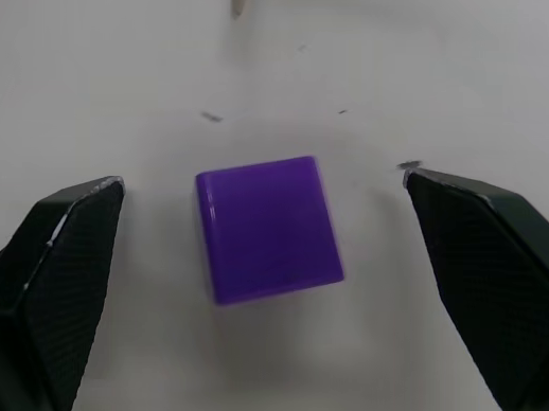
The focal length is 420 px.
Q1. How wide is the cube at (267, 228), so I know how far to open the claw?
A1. 2.9 centimetres

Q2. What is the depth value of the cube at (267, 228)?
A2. 9.1 centimetres

